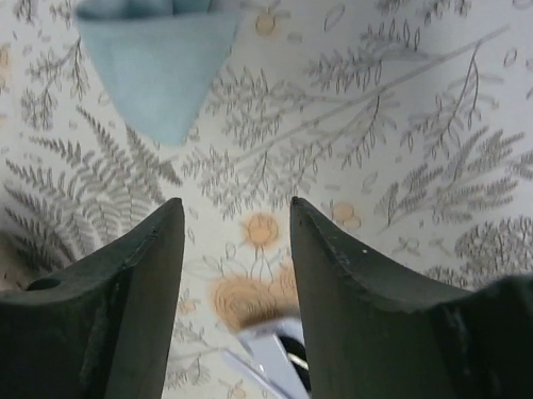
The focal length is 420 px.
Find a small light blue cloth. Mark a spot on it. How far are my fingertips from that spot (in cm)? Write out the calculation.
Where the fingertips would meet: at (234, 211), depth ≈ 14.9 cm
Small light blue cloth: at (157, 46), depth ≈ 17.5 cm
Forward = object depth - fingertip depth = 17.5 - 14.9 = 2.6 cm
Right of the fingertips ≈ -3.2 cm
Down from the fingertips ≈ -6.6 cm
Distance = √(forward² + right² + down²) = √(2.6² + (-3.2)² + (-6.6)²) = 7.8 cm
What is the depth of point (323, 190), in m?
0.21
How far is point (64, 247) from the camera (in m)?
0.27
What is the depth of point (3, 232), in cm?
28.4
